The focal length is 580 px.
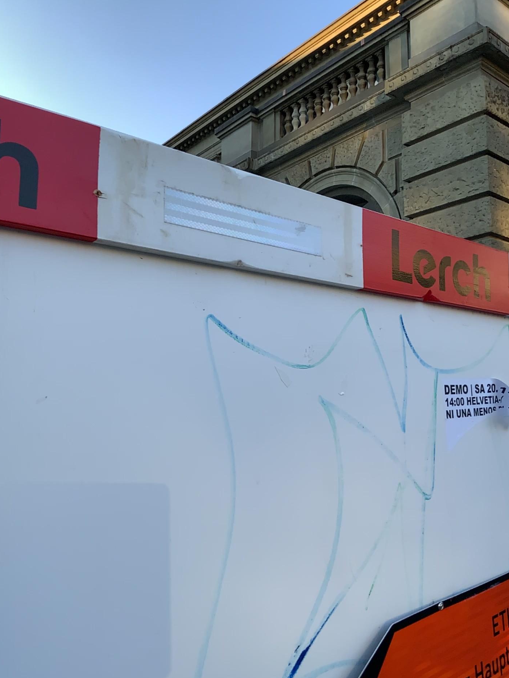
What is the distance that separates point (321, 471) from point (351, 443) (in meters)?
0.08

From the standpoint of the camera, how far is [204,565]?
80 centimetres

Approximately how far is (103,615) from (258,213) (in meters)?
0.59

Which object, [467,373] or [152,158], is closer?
[152,158]

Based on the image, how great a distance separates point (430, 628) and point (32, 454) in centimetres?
79

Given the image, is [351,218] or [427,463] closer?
[351,218]

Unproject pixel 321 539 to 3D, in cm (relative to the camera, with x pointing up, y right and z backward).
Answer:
(-32, 11, -94)

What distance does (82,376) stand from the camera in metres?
0.72

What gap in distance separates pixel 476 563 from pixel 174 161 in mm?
994

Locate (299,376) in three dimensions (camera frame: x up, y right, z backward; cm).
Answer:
(-6, 7, -94)

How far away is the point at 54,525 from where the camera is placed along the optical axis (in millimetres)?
678

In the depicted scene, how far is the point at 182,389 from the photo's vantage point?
81cm

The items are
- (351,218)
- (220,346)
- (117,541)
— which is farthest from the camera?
(351,218)

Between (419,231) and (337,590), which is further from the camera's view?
(419,231)

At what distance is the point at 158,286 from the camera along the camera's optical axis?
2.62 ft

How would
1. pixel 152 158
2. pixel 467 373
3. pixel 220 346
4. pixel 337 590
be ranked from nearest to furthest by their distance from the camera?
pixel 152 158, pixel 220 346, pixel 337 590, pixel 467 373

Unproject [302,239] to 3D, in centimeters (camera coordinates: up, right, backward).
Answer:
(16, 8, -94)

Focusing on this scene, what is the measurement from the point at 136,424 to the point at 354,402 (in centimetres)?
42

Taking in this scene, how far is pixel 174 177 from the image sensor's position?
791 mm

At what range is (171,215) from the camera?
79cm

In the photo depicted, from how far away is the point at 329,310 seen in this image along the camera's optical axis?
1.00 m

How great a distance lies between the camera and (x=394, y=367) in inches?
43.3

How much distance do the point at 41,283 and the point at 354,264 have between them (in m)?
0.55
